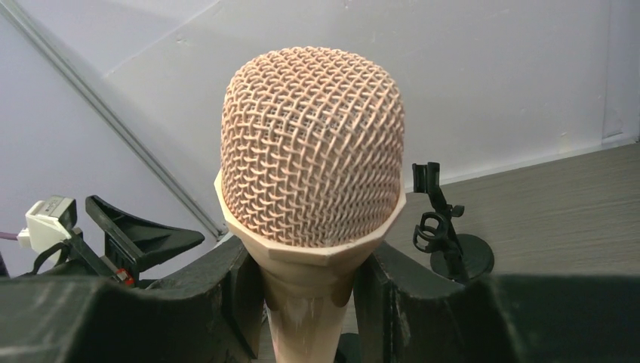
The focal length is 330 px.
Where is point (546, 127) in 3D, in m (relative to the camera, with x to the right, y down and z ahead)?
(0.484, -0.122, 0.679)

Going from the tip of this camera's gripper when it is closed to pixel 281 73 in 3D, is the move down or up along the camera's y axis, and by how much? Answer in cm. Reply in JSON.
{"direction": "up", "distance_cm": 4.3}

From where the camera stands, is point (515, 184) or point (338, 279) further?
point (515, 184)

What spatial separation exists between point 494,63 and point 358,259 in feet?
2.241

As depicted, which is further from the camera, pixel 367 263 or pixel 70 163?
pixel 70 163

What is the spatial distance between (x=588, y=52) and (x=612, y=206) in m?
0.275

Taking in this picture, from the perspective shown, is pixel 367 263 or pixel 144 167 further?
pixel 144 167

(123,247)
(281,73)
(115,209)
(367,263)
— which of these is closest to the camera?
(281,73)

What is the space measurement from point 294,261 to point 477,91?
0.711 metres

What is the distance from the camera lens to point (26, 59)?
30.92 inches

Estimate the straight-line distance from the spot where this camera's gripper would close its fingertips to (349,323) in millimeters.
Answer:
570

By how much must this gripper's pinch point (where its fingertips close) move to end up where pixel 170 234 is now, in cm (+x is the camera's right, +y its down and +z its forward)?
(-15.3, 3.5, 20.1)

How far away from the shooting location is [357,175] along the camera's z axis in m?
0.070

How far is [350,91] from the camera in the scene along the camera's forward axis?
71 mm

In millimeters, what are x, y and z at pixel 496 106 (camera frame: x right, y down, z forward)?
(378, -165, 676)

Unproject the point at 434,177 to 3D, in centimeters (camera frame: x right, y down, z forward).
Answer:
(17.8, -1.3, 49.0)

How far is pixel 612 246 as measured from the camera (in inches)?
19.90

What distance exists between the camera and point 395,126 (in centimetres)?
7.4

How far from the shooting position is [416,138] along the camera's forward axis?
76.9cm

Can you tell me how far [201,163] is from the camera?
3.283ft

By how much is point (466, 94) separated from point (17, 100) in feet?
3.323

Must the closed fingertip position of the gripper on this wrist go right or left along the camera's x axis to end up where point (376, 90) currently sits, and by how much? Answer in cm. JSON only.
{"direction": "right", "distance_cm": 1.7}

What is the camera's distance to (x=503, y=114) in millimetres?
684

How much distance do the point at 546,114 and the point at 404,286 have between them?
2.502 feet

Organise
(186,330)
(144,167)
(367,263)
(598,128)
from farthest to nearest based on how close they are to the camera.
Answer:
(144,167) > (598,128) > (367,263) > (186,330)

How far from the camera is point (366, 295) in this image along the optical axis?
9.3 centimetres

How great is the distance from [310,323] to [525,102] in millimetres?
729
